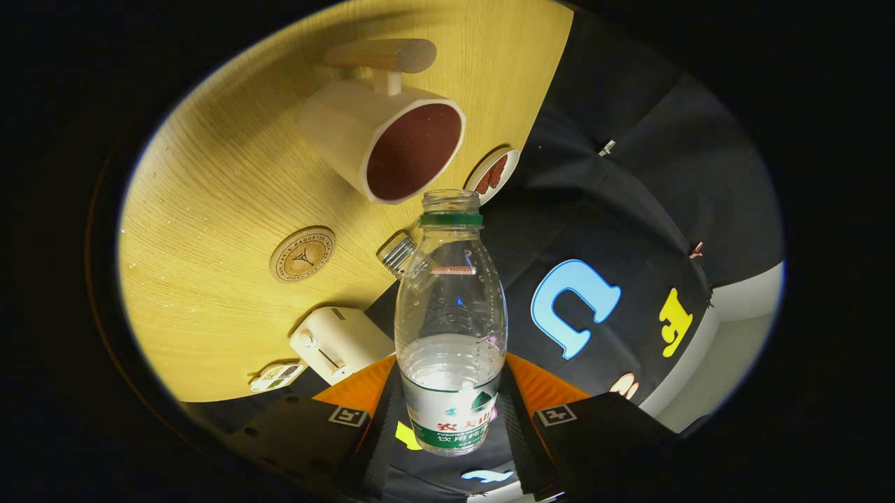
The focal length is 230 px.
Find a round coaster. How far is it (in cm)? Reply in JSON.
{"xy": [303, 253], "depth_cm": 23.4}
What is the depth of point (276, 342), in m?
0.286
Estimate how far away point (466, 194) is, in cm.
10.4
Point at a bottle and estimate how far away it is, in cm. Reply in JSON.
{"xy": [452, 328], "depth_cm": 9.9}
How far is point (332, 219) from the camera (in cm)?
25.1
